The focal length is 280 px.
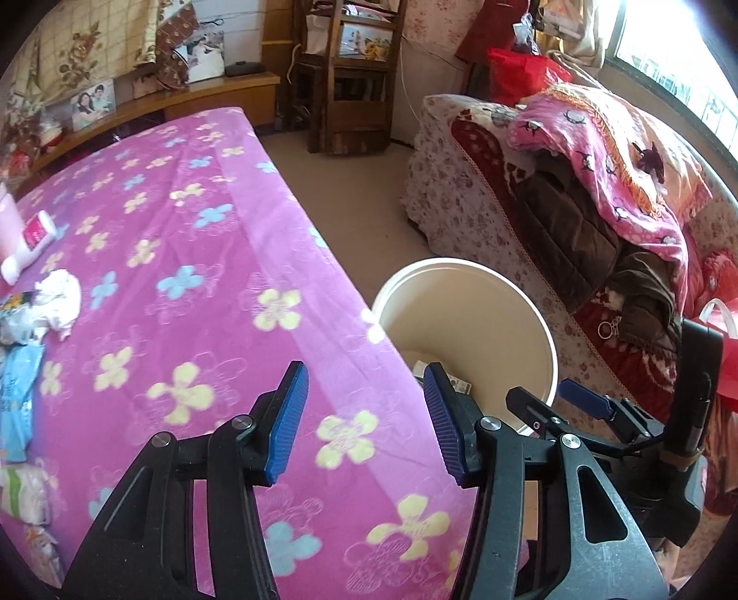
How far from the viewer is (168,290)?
19.9cm

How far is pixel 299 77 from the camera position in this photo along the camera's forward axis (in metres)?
1.163

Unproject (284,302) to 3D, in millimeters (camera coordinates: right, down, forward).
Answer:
(-62, 1, 211)

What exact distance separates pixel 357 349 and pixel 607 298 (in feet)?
1.711

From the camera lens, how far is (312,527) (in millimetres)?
122

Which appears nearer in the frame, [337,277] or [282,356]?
[282,356]

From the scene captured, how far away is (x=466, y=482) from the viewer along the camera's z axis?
64 millimetres

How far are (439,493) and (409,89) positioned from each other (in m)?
1.627

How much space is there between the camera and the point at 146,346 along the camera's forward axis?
0.546 feet

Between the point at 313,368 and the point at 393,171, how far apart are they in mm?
1271

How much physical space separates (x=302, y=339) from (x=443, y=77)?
1589mm

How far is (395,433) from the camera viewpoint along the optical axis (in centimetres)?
16.6

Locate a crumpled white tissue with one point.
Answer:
[58, 298]

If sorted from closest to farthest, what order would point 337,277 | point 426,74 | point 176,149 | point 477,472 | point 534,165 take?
point 477,472 < point 337,277 < point 176,149 < point 534,165 < point 426,74

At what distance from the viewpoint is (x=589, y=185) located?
0.392m

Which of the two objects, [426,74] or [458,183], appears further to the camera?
[426,74]

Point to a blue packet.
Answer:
(16, 393)

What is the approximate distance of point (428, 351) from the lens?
54.3 cm

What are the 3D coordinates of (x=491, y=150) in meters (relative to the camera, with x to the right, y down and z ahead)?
(0.289, -0.349, 0.542)

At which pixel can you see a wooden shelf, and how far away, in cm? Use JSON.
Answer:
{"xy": [351, 69], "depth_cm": 98.7}
